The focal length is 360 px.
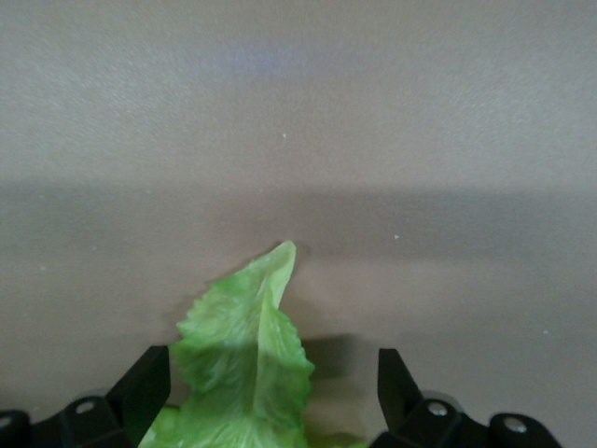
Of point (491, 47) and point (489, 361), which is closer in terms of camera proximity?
point (491, 47)

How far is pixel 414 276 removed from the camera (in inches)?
6.18

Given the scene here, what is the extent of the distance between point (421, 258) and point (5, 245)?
0.174 meters

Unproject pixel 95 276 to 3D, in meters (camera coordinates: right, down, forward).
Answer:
(-0.087, 0.022, 0.152)

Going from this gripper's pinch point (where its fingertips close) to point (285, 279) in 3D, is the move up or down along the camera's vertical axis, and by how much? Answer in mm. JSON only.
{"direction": "up", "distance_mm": 37}

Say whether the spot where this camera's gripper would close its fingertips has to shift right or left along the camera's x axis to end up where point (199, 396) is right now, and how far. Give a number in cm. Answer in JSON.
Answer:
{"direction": "left", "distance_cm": 3.3}

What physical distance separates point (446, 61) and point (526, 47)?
1.28 inches

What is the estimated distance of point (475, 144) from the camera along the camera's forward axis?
0.148 m

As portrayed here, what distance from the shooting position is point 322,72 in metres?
0.140

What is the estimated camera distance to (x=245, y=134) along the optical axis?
14.3cm

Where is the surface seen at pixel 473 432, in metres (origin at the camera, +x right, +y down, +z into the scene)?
(0.049, 0.059, 0.101)

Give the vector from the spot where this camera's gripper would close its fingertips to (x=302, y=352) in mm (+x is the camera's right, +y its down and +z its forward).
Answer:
(11, -11, -24)

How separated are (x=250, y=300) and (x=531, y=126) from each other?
5.36 inches

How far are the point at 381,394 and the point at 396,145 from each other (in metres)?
0.100

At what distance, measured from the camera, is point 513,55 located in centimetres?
14.2

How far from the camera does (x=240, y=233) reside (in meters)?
0.151

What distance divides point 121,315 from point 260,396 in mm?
69

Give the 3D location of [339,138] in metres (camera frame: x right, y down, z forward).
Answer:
(0.015, -0.035, 0.145)

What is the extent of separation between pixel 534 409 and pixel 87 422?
19.0cm

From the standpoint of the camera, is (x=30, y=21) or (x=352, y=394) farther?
(x=352, y=394)

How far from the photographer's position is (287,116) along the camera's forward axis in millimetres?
143

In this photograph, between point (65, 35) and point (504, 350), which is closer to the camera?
point (65, 35)

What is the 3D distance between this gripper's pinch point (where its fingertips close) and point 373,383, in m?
0.046

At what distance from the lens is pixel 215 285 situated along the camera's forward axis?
152 millimetres

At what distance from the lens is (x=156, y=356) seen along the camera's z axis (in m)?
0.138
